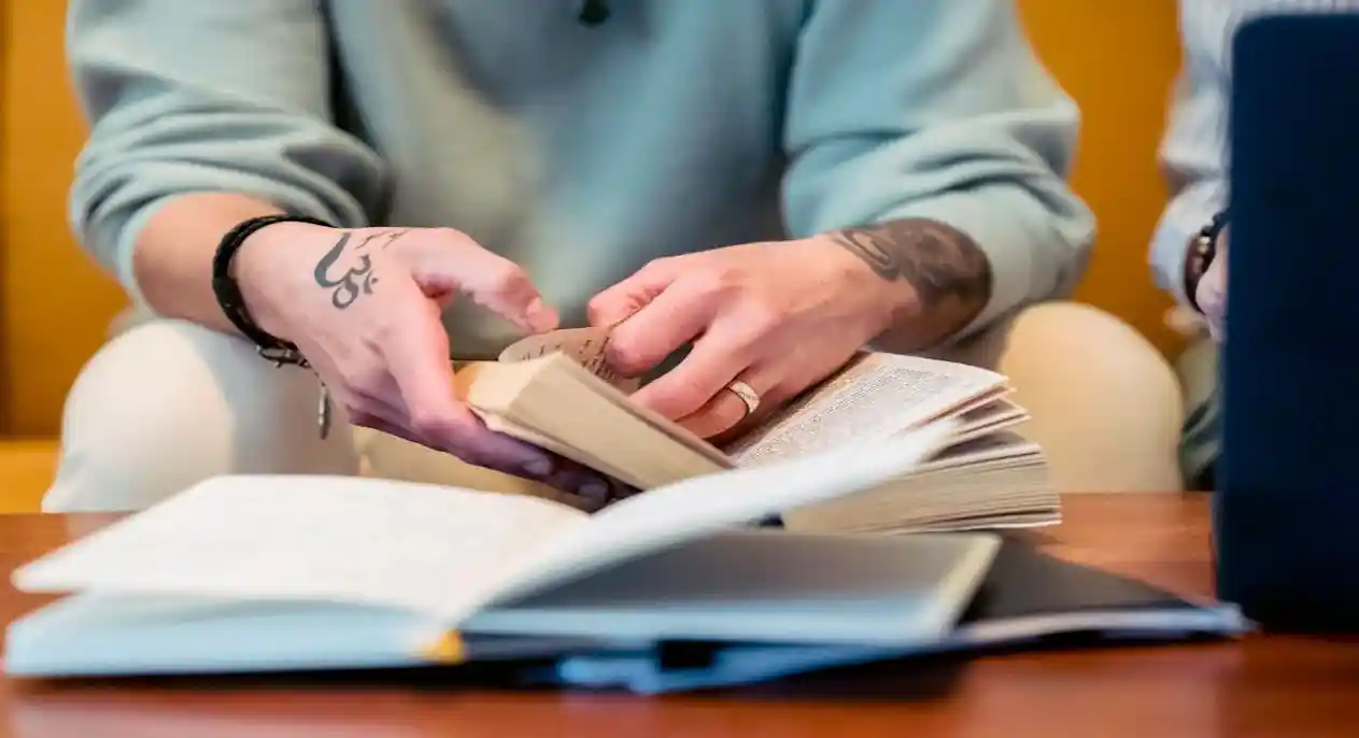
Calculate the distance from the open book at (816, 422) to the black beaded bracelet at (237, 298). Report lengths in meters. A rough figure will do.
Approximately 0.28 m.

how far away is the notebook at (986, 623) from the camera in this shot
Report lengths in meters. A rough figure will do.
It's roughly 0.65 m from the lens.

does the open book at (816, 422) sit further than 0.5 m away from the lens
Yes

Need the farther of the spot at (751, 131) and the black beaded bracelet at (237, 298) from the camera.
Looks like the spot at (751, 131).

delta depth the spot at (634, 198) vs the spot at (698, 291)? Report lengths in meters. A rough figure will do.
0.27 m.

